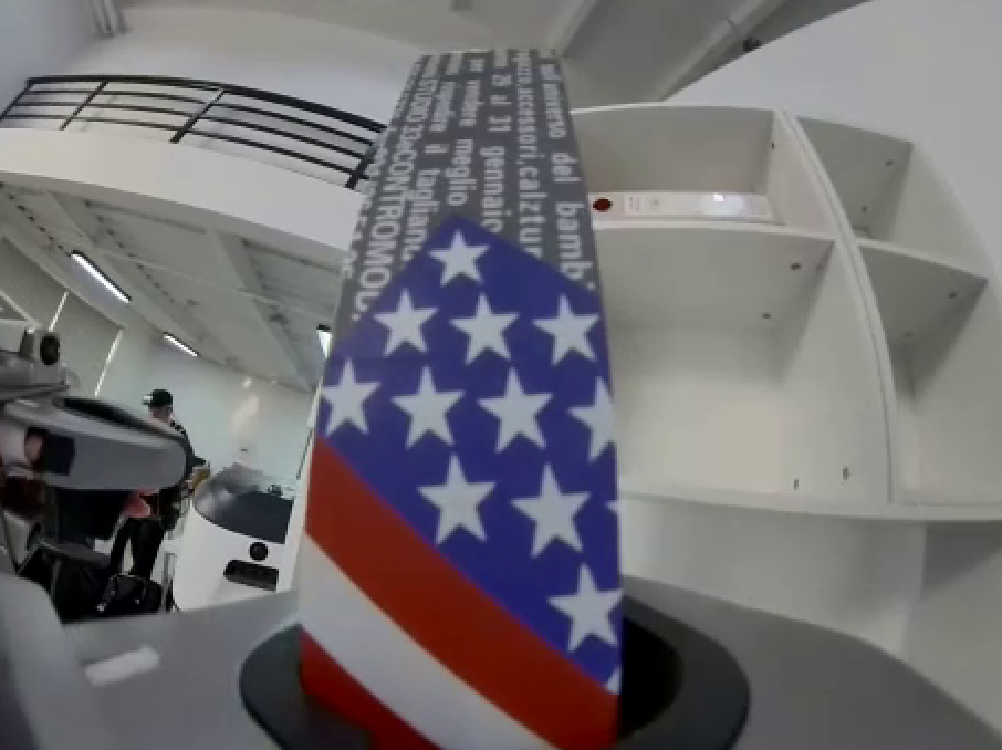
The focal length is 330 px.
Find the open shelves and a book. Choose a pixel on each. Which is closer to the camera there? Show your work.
Open shelves: at (779, 355), depth ≈ 45.6 cm
Book: at (472, 487), depth ≈ 5.5 cm
Depths: 5.5 < 45.6
Answer: book
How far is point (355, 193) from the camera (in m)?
1.859
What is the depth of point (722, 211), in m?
0.341
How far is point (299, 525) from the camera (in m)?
0.423
